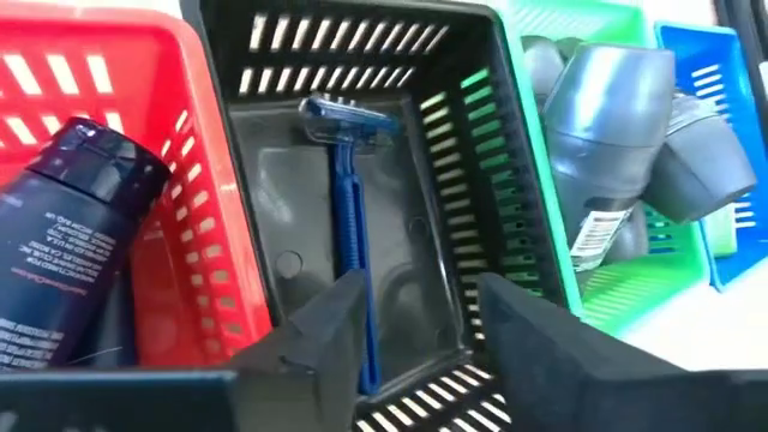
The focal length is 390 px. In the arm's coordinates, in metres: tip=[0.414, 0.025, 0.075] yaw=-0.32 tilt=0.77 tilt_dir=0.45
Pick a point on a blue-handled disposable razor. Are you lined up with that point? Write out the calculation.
Blue-handled disposable razor: at (349, 204)
Where the gripper would land if it went straight down: (325, 286)
Gap right in the picture ≈ 0.005 m
Gap up in the picture ≈ 0.033 m
Picture right, in the arm's axes = (cos(yaw), sin(yaw)) = (cos(-0.32), sin(-0.32)) = (0.949, -0.315)
Picture up, in the arm's axes = (-sin(yaw), cos(yaw)) = (0.315, 0.949)
Move = gap right · picture right + gap up · picture up = 0.005 · (0.949, -0.315) + 0.033 · (0.315, 0.949) = (0.015, 0.030) m
Target = tip + move = (0.414, 0.025) + (0.015, 0.030) = (0.429, 0.055) m
Length of the move = √(0.015² + 0.030²) = 0.034 m
Lined up (within 0.02 m)? 0.034 ≥ 0.02, so no
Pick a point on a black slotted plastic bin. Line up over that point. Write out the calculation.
Black slotted plastic bin: at (468, 180)
Where the gripper would land if it went straight down: (325, 286)
Gap right in the picture ≈ 0.053 m
Gap up in the picture ≈ 0.046 m
Picture right, in the arm's axes = (cos(yaw), sin(yaw)) = (cos(-0.32), sin(-0.32)) = (0.949, -0.315)
Picture up, in the arm's axes = (-sin(yaw), cos(yaw)) = (0.315, 0.949)
Move = gap right · picture right + gap up · picture up = 0.053 · (0.949, -0.315) + 0.046 · (0.315, 0.949) = (0.065, 0.027) m
Target = tip + move = (0.414, 0.025) + (0.065, 0.027) = (0.479, 0.052) m
Length of the move = √(0.065² + 0.027²) = 0.070 m
Lined up already (within 0.02 m)? 0.070 ≥ 0.02, so no
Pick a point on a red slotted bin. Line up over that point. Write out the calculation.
Red slotted bin: at (72, 72)
Where the gripper would land if it went straight down: (325, 286)
Gap right in the picture ≈ -0.086 m
Gap up in the picture ≈ 0.052 m
Picture right, in the arm's axes = (cos(yaw), sin(yaw)) = (cos(-0.32), sin(-0.32)) = (0.949, -0.315)
Picture up, in the arm's axes = (-sin(yaw), cos(yaw)) = (0.315, 0.949)
Move = gap right · picture right + gap up · picture up = -0.086 · (0.949, -0.315) + 0.052 · (0.315, 0.949) = (-0.065, 0.076) m
Target = tip + move = (0.414, 0.025) + (-0.065, 0.076) = (0.349, 0.101) m
Length of the move = √((-0.065)² + 0.076²) = 0.100 m
Lined up already (within 0.02 m)? 0.100 ≥ 0.02, so no
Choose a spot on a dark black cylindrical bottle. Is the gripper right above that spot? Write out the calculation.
Dark black cylindrical bottle: at (66, 257)
Where the gripper would land if it went straight down: (325, 286)
Gap right in the picture ≈ -0.083 m
Gap up in the picture ≈ 0.007 m
Picture right, in the arm's axes = (cos(yaw), sin(yaw)) = (cos(-0.32), sin(-0.32)) = (0.949, -0.315)
Picture up, in the arm's axes = (-sin(yaw), cos(yaw)) = (0.315, 0.949)
Move = gap right · picture right + gap up · picture up = -0.083 · (0.949, -0.315) + 0.007 · (0.315, 0.949) = (-0.077, 0.033) m
Target = tip + move = (0.414, 0.025) + (-0.077, 0.033) = (0.337, 0.058) m
Length of the move = √((-0.077)² + 0.033²) = 0.084 m
Lined up (within 0.02 m)? 0.084 ≥ 0.02, so no
